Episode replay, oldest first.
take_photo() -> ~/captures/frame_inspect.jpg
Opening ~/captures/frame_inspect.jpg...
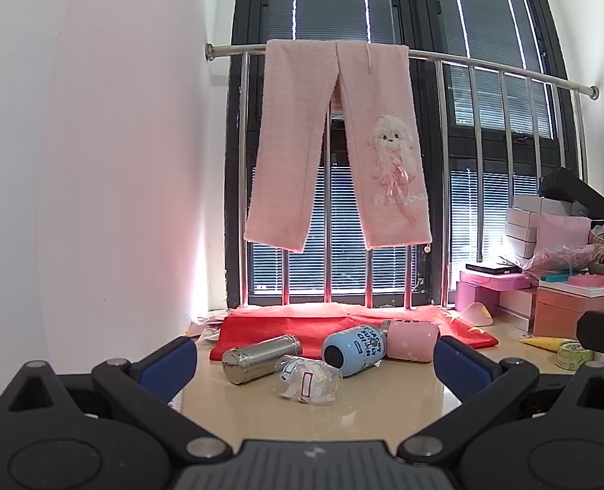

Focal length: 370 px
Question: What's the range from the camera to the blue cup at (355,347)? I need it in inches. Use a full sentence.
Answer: The blue cup at (355,347) lies at roughly 24.8 inches from the camera.

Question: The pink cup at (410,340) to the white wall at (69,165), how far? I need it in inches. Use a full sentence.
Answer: Taking depth into account, the pink cup at (410,340) and the white wall at (69,165) are 25.7 inches apart.

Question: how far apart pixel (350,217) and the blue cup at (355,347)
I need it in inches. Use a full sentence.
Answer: The actual distance between pixel (350,217) and the blue cup at (355,347) is close to 23.9 inches.

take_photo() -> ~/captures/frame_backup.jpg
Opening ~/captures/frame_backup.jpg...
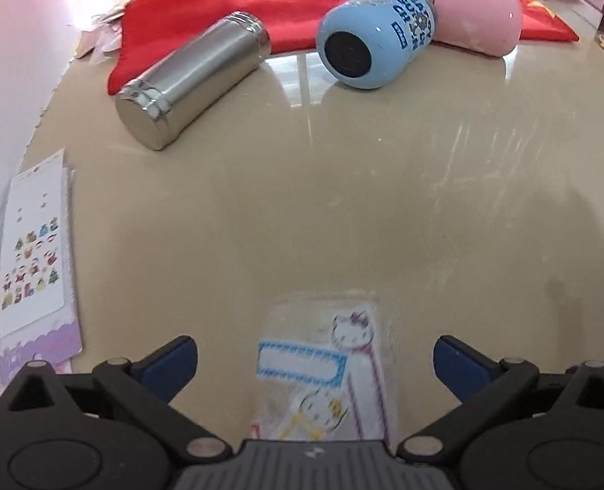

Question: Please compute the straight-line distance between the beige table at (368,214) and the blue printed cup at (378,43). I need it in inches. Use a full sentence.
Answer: Between the beige table at (368,214) and the blue printed cup at (378,43), the distance is 5.6 inches.

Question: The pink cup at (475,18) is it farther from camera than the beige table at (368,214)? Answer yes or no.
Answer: Yes

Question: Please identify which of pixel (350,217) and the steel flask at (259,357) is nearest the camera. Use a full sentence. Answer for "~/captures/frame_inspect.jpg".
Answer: Looking at pixel (350,217) and the steel flask at (259,357), what sits nearer the lens is the steel flask at (259,357).

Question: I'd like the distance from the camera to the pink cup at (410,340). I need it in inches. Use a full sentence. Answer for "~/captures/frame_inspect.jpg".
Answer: Measured from the camera, the pink cup at (410,340) is 27.1 inches away.

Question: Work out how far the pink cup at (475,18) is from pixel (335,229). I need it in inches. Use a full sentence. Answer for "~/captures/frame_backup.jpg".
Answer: The pink cup at (475,18) and pixel (335,229) sit about 11.0 inches from each other.

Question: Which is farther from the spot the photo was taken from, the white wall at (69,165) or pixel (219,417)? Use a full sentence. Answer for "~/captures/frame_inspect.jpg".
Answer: Of the two, the white wall at (69,165) and pixel (219,417), the farther is pixel (219,417).

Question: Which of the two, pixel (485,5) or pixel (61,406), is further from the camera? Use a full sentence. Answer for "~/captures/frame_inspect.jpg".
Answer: Between pixel (485,5) and pixel (61,406), the object deeper in the scene is pixel (485,5).

